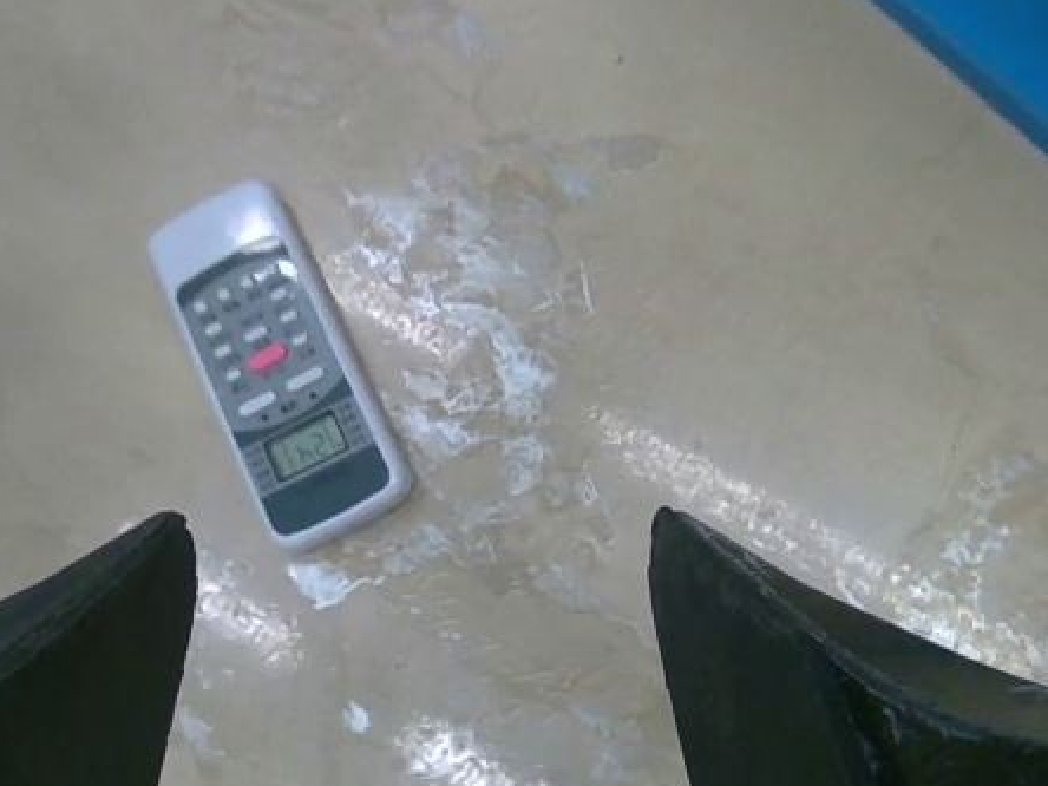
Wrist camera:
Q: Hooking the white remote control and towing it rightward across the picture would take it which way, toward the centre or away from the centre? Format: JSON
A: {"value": "toward the centre"}
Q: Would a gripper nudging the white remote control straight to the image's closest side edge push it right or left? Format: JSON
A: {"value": "left"}
